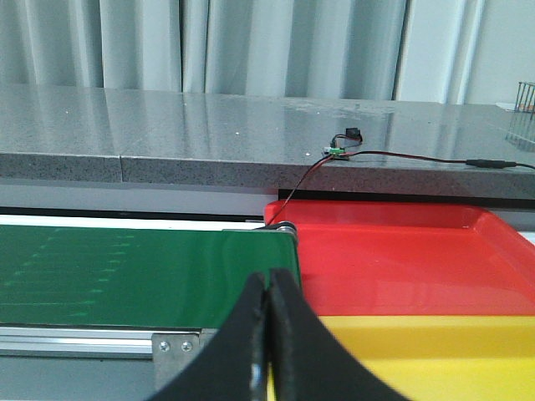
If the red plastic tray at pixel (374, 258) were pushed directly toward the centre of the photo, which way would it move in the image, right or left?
Left
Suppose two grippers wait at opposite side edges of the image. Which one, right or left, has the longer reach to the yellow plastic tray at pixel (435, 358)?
Left
